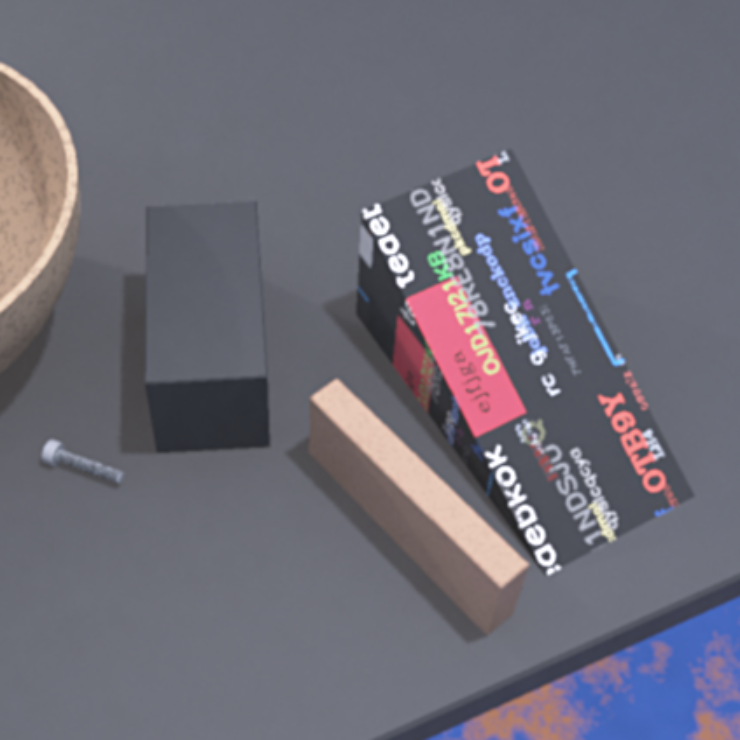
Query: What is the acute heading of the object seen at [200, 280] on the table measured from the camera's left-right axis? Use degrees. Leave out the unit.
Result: 84
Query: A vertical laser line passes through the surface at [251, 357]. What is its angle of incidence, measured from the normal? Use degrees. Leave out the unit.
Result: 0
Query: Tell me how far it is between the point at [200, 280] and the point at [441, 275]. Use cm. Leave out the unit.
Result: 11.4
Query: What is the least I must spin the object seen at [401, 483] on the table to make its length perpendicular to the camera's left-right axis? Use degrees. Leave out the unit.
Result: 46
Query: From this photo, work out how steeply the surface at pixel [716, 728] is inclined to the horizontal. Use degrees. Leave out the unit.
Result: 0
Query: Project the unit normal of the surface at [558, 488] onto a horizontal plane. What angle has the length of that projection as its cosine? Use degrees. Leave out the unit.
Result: 65
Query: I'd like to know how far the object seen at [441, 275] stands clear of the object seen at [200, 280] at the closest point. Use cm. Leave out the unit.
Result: 4.9
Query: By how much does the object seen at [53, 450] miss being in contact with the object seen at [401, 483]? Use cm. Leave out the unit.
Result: 8.9
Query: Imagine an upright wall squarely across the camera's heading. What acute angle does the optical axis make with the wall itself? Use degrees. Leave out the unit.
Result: 35
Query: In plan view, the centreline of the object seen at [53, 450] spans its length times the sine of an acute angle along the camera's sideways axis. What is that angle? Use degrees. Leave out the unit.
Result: 73
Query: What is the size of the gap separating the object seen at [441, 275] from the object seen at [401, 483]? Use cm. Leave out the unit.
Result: 2.4
